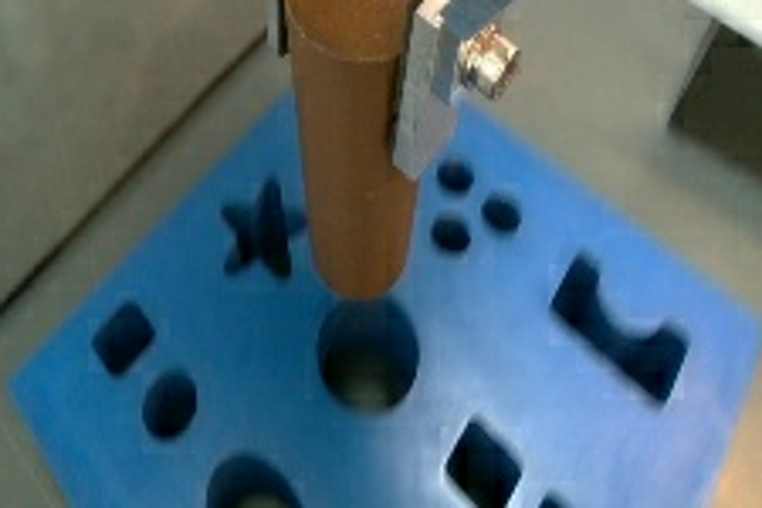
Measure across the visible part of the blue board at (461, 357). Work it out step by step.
Physical span ≈ 30.7 cm
Endpoints: (32, 357), (753, 357)
Span in the image = 753 - 32 = 721 px
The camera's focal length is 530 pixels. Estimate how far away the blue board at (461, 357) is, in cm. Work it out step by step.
Depth = focal length · physical span / span in the image = 530 · 30.7 / 721 = 22.6 cm
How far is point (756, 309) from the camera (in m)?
0.283
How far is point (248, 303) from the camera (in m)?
0.240
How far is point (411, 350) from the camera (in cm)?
24.0
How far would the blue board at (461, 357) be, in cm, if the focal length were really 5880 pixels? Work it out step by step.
Depth = focal length · physical span / span in the image = 5880 · 30.7 / 721 = 250.4 cm
